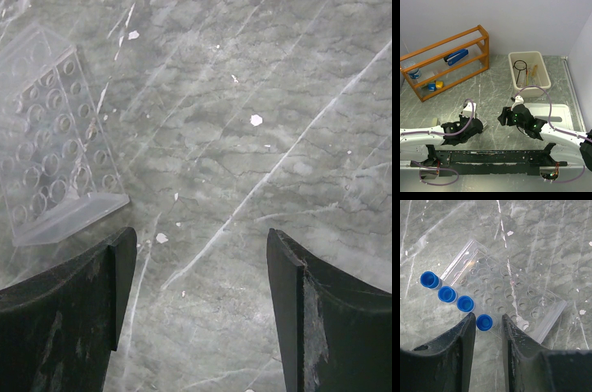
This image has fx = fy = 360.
With the gripper as reference, the rack near (54, 147) sits to the left.
Measured from the camera, the rack near (54, 147) is 269 mm away.
